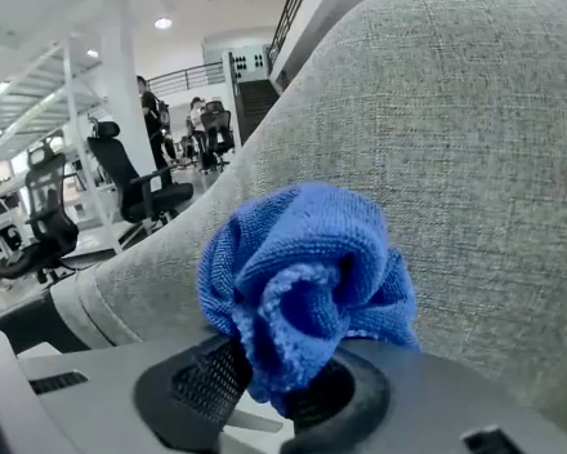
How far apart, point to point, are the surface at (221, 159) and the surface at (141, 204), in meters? ~2.66 m.
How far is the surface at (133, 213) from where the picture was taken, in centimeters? ~121 cm.
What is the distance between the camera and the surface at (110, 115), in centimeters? ~131 cm.
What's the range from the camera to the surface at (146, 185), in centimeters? ~111 cm.
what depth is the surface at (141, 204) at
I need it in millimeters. ~1235 mm.
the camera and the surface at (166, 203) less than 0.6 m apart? No.
